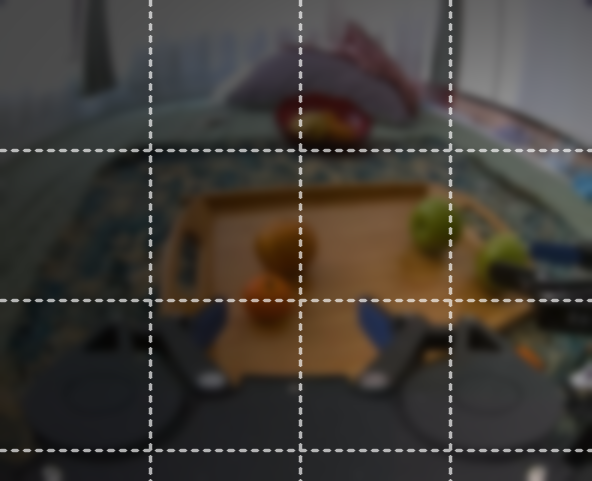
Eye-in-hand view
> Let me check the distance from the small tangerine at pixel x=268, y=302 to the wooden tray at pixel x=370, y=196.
~9.4 inches
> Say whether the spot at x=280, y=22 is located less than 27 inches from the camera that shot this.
Nope
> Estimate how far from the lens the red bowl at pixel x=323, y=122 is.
~20.8 inches
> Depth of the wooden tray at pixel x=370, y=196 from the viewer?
~14.3 inches
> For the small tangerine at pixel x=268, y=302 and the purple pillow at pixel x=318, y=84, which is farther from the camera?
The purple pillow
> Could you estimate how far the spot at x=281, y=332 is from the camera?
~7.5 inches
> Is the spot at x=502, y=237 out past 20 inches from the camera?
Nope
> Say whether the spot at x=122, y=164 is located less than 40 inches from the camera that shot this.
Yep
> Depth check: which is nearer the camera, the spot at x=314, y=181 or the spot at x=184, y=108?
The spot at x=314, y=181
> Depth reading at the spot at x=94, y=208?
~13.4 inches
